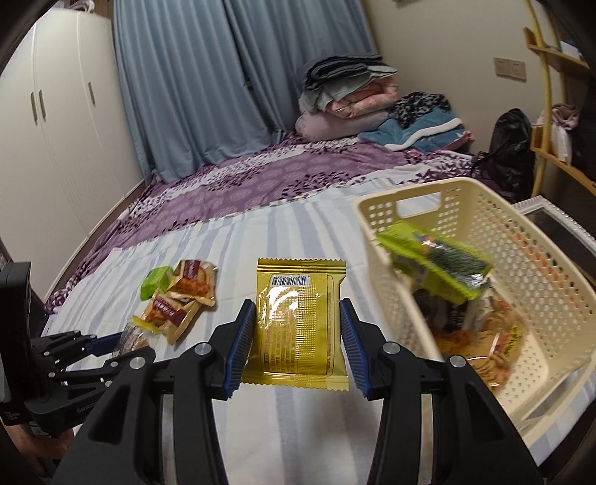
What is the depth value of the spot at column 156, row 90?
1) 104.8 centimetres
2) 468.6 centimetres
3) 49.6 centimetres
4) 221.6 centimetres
1)

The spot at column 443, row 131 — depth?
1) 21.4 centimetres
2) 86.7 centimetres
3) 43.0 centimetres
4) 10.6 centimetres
2)

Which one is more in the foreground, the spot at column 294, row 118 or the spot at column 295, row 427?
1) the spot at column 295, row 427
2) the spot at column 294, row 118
1)

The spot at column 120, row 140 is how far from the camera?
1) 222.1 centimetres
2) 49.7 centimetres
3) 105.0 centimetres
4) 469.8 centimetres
3)

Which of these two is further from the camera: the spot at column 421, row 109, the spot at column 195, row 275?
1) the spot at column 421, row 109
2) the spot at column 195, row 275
1)

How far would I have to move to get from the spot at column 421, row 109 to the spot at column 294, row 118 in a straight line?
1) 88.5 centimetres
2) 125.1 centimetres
1)

